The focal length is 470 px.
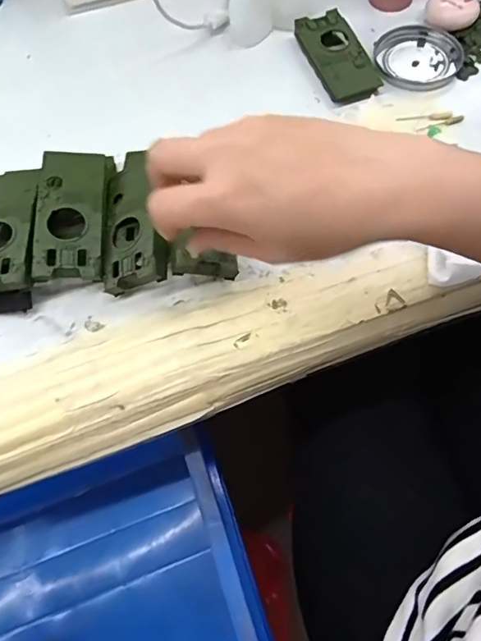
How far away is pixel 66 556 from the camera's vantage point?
43.2cm

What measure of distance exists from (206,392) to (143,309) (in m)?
0.079

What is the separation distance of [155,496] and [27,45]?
0.495 meters

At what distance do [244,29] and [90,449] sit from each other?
0.408 m

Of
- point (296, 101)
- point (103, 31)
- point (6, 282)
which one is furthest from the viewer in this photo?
point (103, 31)

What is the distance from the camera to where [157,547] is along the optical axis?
0.425 m

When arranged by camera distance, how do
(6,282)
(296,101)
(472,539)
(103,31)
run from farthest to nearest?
(103,31) → (296,101) → (472,539) → (6,282)

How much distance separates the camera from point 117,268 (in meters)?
0.334

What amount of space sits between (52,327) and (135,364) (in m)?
0.075

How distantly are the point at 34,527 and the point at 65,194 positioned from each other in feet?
1.001

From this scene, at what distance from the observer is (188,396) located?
0.317m

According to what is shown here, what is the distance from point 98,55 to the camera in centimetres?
51.1

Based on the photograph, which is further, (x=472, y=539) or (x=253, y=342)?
(x=472, y=539)

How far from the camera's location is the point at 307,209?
205mm

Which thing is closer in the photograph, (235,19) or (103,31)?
(235,19)

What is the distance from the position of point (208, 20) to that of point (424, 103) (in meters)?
0.228

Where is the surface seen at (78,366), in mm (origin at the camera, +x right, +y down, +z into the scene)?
(-110, 31, 324)

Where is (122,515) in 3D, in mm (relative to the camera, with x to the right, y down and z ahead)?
(-108, 180, 442)

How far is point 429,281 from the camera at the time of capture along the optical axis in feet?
1.072

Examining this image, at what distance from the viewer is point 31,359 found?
335 mm

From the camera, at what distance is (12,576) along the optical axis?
1.390 ft

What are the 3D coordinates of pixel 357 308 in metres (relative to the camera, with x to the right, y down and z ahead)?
(0.084, -0.009, 0.329)

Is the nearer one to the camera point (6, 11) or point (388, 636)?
point (388, 636)
